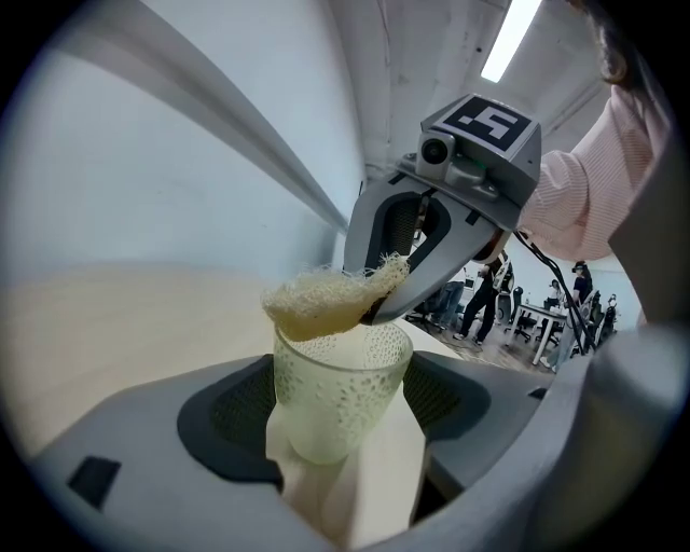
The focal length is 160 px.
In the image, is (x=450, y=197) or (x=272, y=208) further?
(x=272, y=208)

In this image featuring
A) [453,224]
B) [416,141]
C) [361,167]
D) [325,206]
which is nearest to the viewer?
[453,224]

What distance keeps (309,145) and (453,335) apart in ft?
9.472

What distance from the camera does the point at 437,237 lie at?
95 millimetres

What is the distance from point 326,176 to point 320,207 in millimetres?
483

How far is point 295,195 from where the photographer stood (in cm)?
129.1

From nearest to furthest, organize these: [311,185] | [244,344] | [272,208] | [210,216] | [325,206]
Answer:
1. [244,344]
2. [210,216]
3. [272,208]
4. [311,185]
5. [325,206]

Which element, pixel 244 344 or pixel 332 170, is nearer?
pixel 244 344

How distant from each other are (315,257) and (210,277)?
1692 mm

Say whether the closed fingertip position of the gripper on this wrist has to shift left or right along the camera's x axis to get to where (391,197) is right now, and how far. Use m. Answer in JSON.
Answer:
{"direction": "right", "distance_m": 0.029}

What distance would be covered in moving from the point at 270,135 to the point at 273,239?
0.702 m

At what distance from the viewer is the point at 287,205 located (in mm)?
1213

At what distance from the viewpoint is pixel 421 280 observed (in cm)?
8.8

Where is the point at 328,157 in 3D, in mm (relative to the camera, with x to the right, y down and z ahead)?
(-142, -1122, 1356)

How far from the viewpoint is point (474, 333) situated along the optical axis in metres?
2.087

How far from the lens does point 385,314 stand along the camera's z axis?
0.085 metres

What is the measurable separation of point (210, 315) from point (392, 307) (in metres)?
0.300

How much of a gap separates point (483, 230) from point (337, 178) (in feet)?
6.594

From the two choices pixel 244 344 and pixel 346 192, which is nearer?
pixel 244 344

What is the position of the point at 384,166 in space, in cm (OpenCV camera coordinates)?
(89.9, -237.4, 311.3)

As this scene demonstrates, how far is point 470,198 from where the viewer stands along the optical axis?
9.2cm

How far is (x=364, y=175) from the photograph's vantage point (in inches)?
132.81

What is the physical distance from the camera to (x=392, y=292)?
0.088 m

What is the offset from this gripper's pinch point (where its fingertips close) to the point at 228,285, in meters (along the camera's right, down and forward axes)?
(-0.343, -0.024, 0.306)

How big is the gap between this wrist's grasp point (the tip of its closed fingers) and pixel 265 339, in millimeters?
172

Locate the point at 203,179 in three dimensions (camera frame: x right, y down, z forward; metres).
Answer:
(-0.596, -0.408, 0.505)

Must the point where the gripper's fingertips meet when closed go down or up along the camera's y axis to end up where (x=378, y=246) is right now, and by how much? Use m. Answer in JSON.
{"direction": "up", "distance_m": 0.072}
